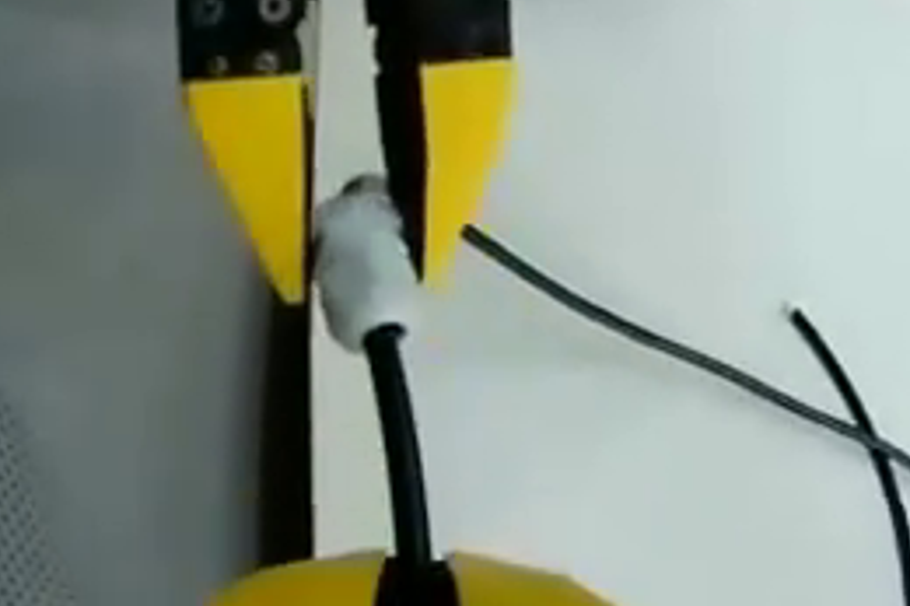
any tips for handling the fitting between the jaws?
grip its body gently, don't yank the cable
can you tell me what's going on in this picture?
yellow and black gripper jaws are on either side of a pale fitting with a cable coming out of it, and a couple of loose cables lie on a white surface to the right.
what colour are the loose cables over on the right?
they're black or dark grey.
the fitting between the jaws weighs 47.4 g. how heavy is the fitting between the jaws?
47.4 g
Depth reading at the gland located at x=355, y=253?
5.5 inches
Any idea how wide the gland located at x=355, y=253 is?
0.7 inches
